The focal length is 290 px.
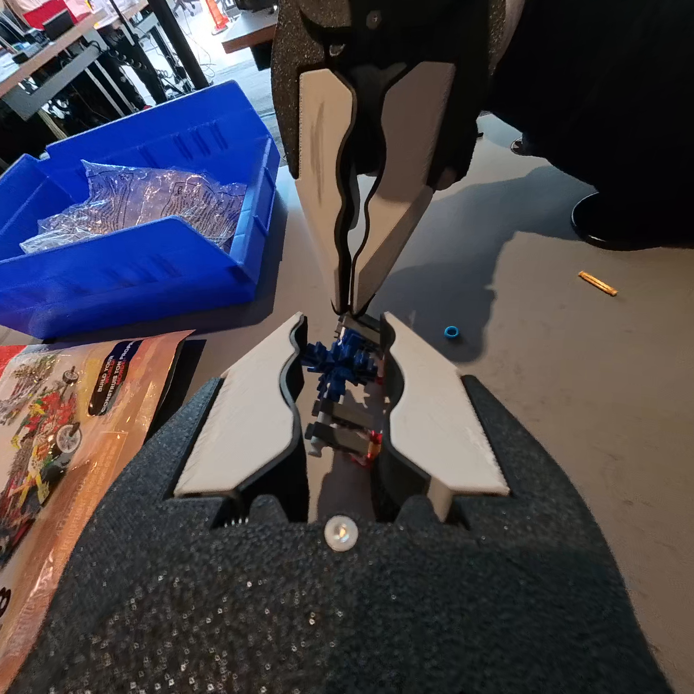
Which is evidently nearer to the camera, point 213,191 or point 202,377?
point 202,377

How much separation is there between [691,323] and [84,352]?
1.535 feet

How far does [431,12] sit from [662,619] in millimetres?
257

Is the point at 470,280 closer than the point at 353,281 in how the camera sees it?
No

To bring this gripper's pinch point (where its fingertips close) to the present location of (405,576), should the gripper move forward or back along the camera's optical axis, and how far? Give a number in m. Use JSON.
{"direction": "back", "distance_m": 0.106}

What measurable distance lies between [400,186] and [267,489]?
4.76 inches

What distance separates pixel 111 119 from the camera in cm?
222.6

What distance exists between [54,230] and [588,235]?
48.1 centimetres

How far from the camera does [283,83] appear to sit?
0.126 m

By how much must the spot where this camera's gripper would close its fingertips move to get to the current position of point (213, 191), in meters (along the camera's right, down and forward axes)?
(-0.143, -0.151, 0.160)

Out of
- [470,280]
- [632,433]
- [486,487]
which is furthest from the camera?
[470,280]

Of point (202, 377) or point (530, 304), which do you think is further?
point (202, 377)

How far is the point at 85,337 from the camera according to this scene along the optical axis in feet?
1.033

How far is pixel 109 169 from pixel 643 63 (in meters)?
0.431

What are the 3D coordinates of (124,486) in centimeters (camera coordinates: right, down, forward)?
(-4.8, 3.0, 6.2)

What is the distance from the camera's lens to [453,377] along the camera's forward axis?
93 millimetres

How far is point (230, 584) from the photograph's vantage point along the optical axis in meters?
0.045

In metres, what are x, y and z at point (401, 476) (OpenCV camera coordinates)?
(0.013, 0.032, 0.071)

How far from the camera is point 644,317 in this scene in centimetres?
18.5

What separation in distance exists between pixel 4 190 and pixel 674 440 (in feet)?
2.003

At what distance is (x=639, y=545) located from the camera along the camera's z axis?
13.6 centimetres

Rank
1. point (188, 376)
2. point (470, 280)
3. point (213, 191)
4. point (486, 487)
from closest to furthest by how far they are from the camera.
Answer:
point (486, 487) < point (470, 280) < point (188, 376) < point (213, 191)

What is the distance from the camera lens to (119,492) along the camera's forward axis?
2.41 inches

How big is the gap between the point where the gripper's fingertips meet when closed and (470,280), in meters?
0.130

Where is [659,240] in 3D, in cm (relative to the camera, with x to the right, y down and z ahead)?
(22.1, -7.5, 20.6)

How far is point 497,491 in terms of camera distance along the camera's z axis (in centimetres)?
6.2

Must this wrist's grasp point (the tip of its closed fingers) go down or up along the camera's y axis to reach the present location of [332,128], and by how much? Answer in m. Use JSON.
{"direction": "up", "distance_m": 0.078}
